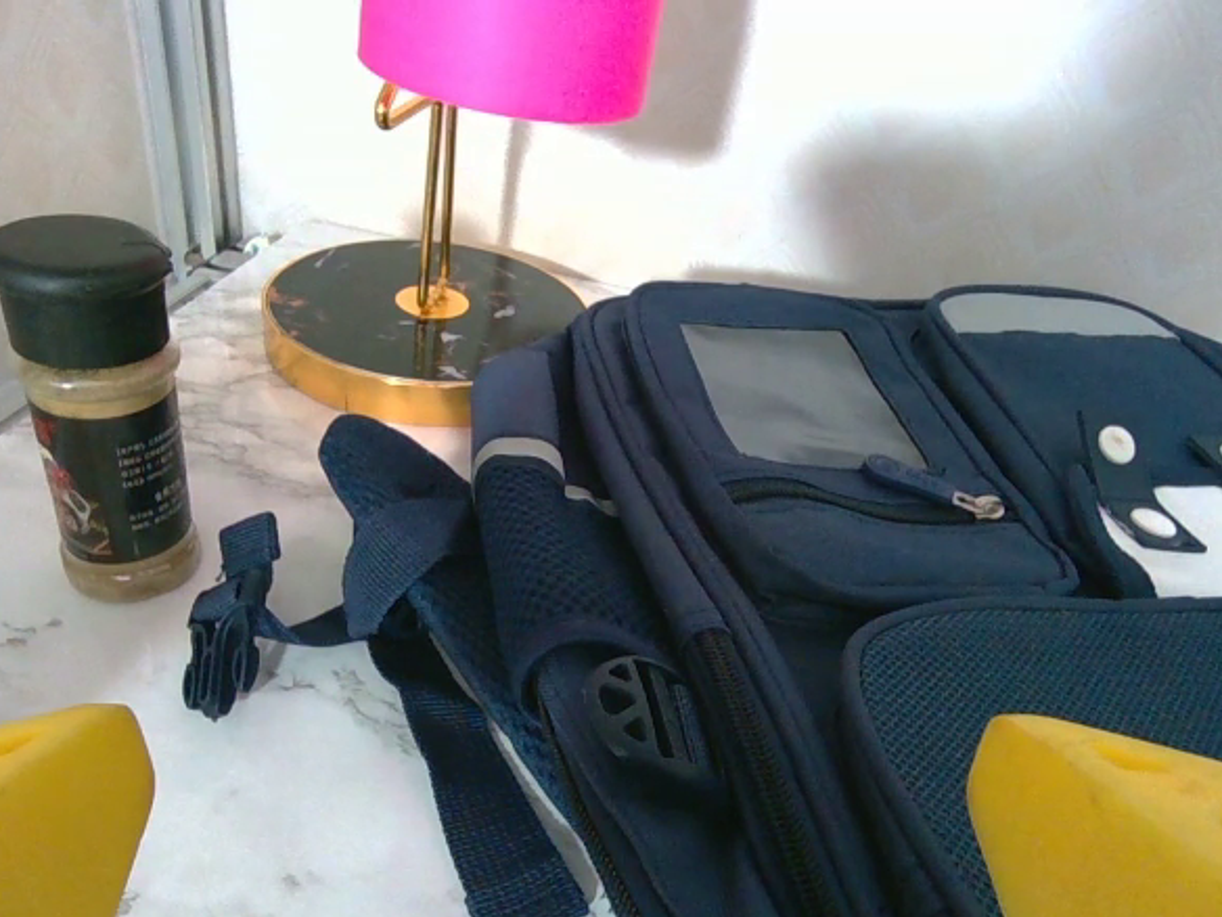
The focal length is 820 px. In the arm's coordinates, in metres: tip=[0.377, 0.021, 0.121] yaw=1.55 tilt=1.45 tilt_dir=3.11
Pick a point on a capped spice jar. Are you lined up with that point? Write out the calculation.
Capped spice jar: pixel (91, 409)
Where the gripper would land, going straight down: below the image
Error right in the image ≈ -0.115 m
Error up in the image ≈ 0.118 m
Image right, in the arm's axes = (cos(yaw), sin(yaw)) = (cos(1.55), sin(1.55)) = (0.021, 1.000)
Image up, in the arm's axes = (-sin(yaw), cos(yaw)) = (-1.000, 0.021)
Move = error right * image right + error up * image up = -0.115 * (0.021, 1.000) + 0.118 * (-1.000, 0.021) = (-0.120, -0.113) m
Target = tip + move = (0.377, 0.021) + (-0.120, -0.113) = (0.257, -0.092) m
Length of the move = sqrt((-0.120)^2 + (-0.113)^2) = 0.165 m
Lined up (within 0.02 m)? 0.165 >= 0.02, so no
